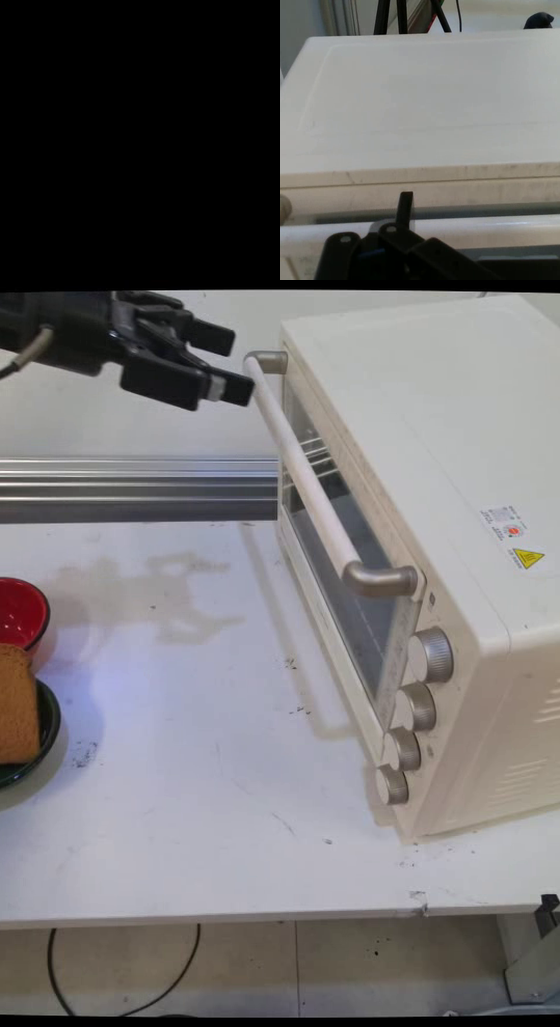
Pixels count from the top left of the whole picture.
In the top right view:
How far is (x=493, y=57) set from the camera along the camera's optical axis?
0.464 metres

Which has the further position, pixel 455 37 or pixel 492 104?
pixel 455 37

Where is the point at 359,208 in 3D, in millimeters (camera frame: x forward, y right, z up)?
(313, -53, -61)

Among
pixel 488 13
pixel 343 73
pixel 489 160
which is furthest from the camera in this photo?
pixel 488 13

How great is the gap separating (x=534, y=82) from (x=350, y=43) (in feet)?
0.891

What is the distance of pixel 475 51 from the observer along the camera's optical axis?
482 mm

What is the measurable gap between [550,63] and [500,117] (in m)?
0.146

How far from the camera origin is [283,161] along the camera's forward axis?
305 mm

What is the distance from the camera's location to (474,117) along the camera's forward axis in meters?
0.350

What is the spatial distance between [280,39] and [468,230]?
2.457 feet

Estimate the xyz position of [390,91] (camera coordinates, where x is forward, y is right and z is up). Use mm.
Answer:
(400, -33, 55)

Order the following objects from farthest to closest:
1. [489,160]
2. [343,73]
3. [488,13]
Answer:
[488,13] → [343,73] → [489,160]

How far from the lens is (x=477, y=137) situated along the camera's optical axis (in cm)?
32.3

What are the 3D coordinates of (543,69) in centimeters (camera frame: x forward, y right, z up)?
(43.0, 15.0, 8.7)

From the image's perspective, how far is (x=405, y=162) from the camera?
29.9 cm

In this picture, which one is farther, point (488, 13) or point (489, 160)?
point (488, 13)

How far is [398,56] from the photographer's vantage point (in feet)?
1.570

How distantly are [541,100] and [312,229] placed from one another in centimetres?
25.6

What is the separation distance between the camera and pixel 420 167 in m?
0.294

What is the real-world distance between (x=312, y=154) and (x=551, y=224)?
0.204 m

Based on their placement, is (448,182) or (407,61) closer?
(448,182)

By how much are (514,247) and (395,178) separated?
0.362 ft

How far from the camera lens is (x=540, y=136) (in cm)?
32.0
